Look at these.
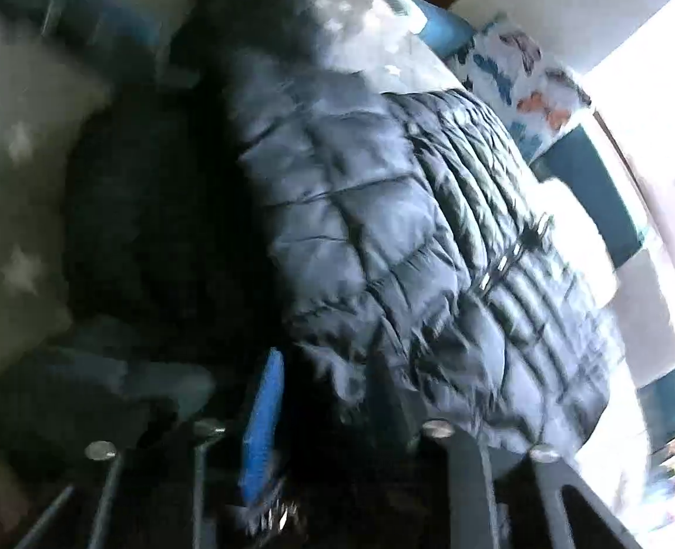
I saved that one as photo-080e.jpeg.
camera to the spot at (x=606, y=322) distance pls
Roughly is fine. The distance from the camera to the spot at (x=606, y=322) comes out to 389 mm.
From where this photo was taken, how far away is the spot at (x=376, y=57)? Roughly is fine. The picture puts the spot at (x=376, y=57) at a depth of 392 mm.
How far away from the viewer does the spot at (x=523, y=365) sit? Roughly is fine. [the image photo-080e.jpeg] The distance from the camera to the spot at (x=523, y=365) comes out to 239 mm.
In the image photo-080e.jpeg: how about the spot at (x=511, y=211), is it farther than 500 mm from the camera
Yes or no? No.
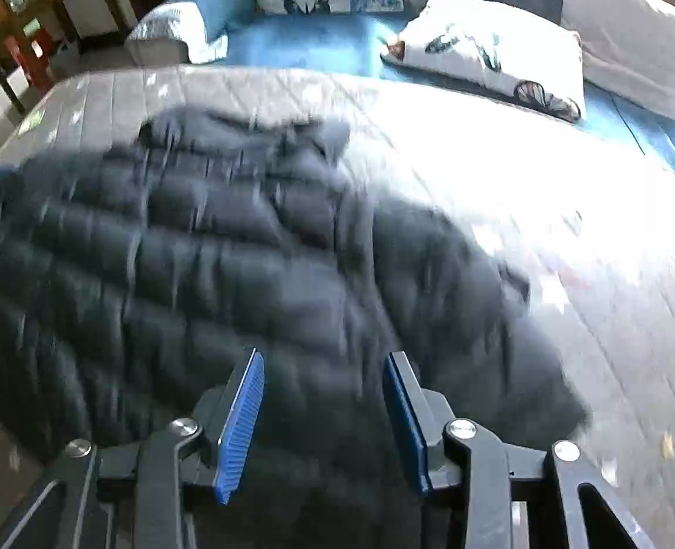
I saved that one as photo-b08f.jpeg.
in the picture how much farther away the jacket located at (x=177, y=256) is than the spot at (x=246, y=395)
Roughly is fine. Compared with the spot at (x=246, y=395), the jacket located at (x=177, y=256) is farther from the lens by 74 mm.
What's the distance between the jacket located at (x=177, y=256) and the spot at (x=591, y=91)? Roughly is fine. The actual distance between the jacket located at (x=177, y=256) and the spot at (x=591, y=91) is close to 1237 mm.
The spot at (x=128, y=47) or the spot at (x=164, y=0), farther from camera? Of the spot at (x=128, y=47) and the spot at (x=164, y=0), the more distant from the viewpoint is the spot at (x=164, y=0).
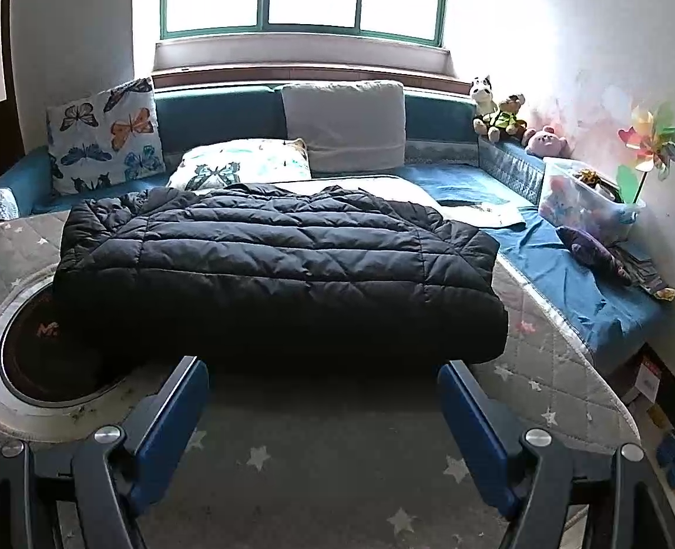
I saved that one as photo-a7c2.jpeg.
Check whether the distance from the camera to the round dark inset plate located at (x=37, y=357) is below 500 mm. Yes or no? Yes.
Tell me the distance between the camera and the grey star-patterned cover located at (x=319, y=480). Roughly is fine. The depth at the grey star-patterned cover located at (x=319, y=480) is 222 mm.
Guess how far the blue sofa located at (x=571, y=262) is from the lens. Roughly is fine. The blue sofa located at (x=571, y=262) appears at a camera distance of 965 mm.
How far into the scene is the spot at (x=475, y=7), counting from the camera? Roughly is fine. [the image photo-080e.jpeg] The spot at (x=475, y=7) lies at roughly 1364 mm from the camera.
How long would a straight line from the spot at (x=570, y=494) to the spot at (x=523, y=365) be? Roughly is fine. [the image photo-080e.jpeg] The Euclidean distance from the spot at (x=570, y=494) to the spot at (x=523, y=365) measures 209 mm.
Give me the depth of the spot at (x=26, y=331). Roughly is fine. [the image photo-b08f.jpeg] The depth at the spot at (x=26, y=331) is 143 mm.
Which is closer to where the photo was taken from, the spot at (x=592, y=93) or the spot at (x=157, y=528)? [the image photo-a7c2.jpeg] For the spot at (x=592, y=93) versus the spot at (x=157, y=528), closer to the camera is the spot at (x=157, y=528).
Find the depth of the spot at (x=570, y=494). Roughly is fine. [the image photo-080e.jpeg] Looking through the camera, the spot at (x=570, y=494) is about 52 mm away.
